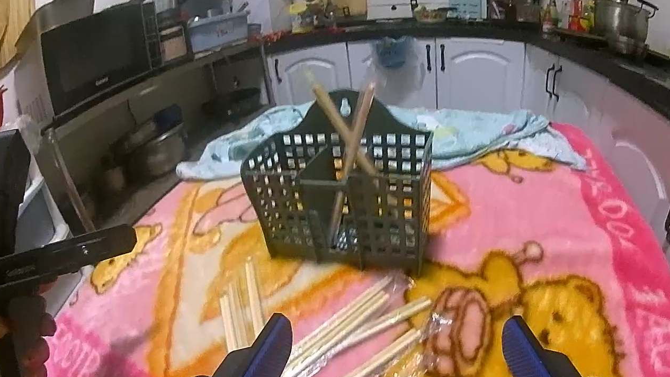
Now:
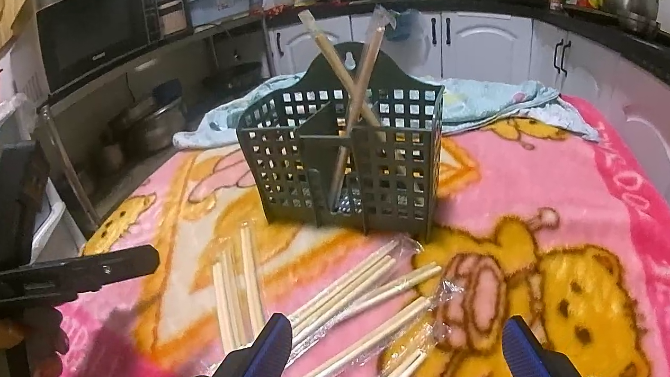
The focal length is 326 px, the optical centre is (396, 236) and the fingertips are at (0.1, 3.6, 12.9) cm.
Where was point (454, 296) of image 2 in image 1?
[442, 328]
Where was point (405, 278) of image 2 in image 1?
[398, 312]
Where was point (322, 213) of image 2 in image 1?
[322, 250]
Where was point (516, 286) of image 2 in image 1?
[500, 317]
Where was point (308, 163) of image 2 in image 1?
[308, 205]
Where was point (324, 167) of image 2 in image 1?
[323, 209]
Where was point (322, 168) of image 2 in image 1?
[321, 210]
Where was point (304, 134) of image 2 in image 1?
[304, 179]
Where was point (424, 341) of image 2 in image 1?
[415, 369]
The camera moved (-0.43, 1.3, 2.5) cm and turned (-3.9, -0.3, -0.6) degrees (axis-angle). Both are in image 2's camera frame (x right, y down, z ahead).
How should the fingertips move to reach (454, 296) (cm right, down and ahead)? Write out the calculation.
Same point in image 1: (442, 328)
Lens distortion: too large to triangulate
Depth: about 24.4 cm
Right of the camera = (x - centre x) * depth / focal length = (454 - 396) * 24.4 / 326 = 4.3 cm
Down from the camera = (y - centre y) * depth / focal length = (296 - 236) * 24.4 / 326 = 4.5 cm
Offset = (right, down, depth) - fingertips = (4.3, 4.5, 24.4) - (0.1, 3.6, 12.9) = (4.2, 0.9, 11.5) cm
Is that point where the fingertips would close? no
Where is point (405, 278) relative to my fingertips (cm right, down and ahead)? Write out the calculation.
Same point in image 1: (398, 312)
Lens distortion: small
With the camera's turn undone = (398, 312) rotated by (3.9, 0.3, 0.6) degrees = (399, 289)
Disparity in y = 289 - 278 = 11 px
Pixels from centre = 289 - 236 = 53 px
Depth = (focal length * move down - pixels from centre * move ahead) / disparity = (326 * 1.3 - 53 * 2.5) / 11 = (423.8 - 132.5) / 11 = 291.3 / 11 = 26.5 cm
Right of the camera = (x - centre x) * depth / focal length = (405 - 396) * 26.5 / 326 = 0.7 cm
Down from the camera = (y - centre y) * depth / focal length = (278 - 236) * 26.5 / 326 = 3.4 cm
Offset = (right, down, depth) - fingertips = (0.7, 3.4, 26.5) - (0.1, 3.6, 12.9) = (0.6, -0.2, 13.6) cm
Is that point where the fingertips would close? no
